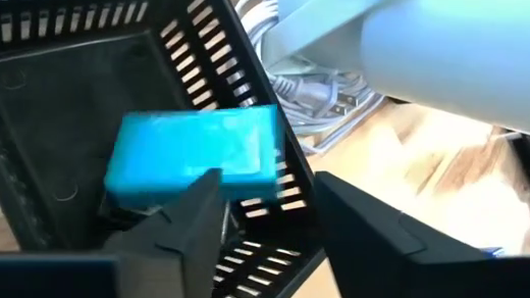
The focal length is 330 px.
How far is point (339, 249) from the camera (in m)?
0.08
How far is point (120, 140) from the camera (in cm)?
14.0
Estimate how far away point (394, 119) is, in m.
0.32
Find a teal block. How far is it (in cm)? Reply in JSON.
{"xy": [190, 149], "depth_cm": 13.0}
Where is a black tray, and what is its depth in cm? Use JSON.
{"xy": [33, 99], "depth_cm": 13.9}
